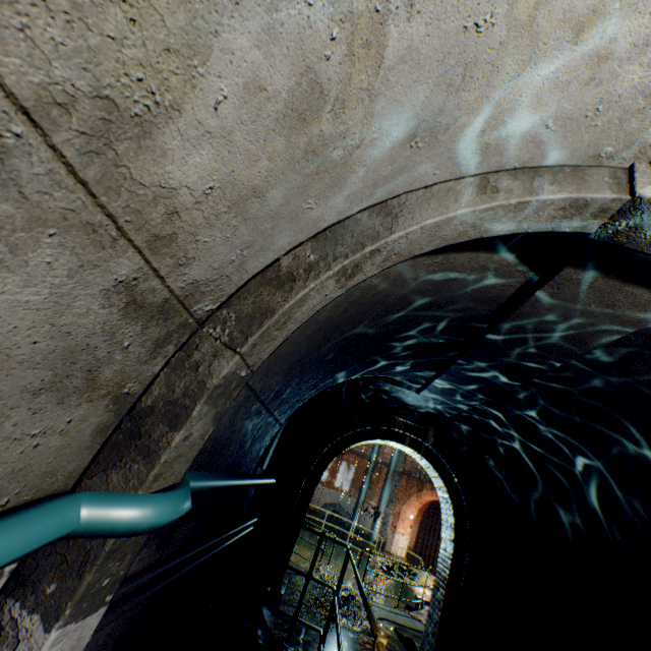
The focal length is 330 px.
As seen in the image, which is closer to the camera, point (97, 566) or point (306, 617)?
point (97, 566)

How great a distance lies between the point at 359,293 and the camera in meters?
2.38

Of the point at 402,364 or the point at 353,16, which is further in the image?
the point at 402,364

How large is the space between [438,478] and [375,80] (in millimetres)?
8316

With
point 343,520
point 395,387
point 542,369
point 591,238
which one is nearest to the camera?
point 591,238

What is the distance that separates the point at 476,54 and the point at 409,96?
260mm

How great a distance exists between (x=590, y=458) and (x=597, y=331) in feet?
7.72

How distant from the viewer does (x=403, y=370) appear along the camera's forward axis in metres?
5.02

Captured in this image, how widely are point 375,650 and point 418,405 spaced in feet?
15.9

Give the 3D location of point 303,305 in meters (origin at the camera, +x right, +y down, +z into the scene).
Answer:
(-0.10, -0.09, 1.46)

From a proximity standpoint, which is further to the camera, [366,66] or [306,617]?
[306,617]

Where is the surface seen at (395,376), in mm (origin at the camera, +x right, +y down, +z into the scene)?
(1138, 839, 5316)

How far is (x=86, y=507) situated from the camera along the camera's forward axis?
94 cm

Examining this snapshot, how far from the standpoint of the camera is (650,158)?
1633 mm

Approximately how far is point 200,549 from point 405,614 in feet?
36.1

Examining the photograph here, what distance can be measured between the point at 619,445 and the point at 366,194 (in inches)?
165

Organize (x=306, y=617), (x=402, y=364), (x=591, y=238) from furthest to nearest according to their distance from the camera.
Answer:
1. (x=306, y=617)
2. (x=402, y=364)
3. (x=591, y=238)

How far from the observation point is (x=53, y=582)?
0.96 metres

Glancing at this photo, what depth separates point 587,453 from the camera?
408 centimetres

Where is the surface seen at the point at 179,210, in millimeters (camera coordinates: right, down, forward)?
(-409, -323, 911)

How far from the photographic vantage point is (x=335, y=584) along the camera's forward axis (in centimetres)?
1616

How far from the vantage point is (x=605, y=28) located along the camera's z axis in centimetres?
117

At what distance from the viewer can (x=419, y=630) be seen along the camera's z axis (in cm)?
912
